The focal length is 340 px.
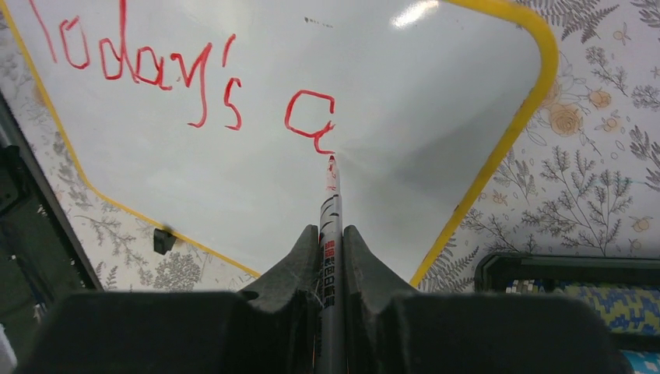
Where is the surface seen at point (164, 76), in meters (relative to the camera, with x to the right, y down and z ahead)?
(-0.112, -0.076, 0.222)

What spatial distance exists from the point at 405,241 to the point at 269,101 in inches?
4.89

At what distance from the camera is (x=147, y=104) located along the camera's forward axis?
0.801 ft

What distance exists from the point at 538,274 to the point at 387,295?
263 mm

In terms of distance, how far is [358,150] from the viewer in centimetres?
19.4

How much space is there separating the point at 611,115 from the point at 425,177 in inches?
10.47

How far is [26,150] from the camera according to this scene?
425 millimetres

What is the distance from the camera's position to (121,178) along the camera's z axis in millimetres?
322

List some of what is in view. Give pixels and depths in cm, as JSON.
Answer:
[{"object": "silver marker", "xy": [331, 199], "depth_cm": 15.6}, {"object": "whiteboard", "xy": [405, 93], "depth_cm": 16.3}, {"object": "looped letter", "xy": [311, 117], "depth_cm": 19.3}]

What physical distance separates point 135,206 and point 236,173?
0.168m

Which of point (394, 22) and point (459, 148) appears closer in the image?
point (394, 22)

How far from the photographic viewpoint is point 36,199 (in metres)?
0.414

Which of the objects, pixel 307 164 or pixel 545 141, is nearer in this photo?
pixel 307 164

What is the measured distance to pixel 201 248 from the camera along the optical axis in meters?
0.351

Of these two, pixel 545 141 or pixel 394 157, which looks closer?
pixel 394 157

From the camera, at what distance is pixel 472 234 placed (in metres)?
0.336

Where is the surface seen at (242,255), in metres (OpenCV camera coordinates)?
(-0.089, 0.064, 0.329)

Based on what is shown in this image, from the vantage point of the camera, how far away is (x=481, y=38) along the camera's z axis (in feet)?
0.447
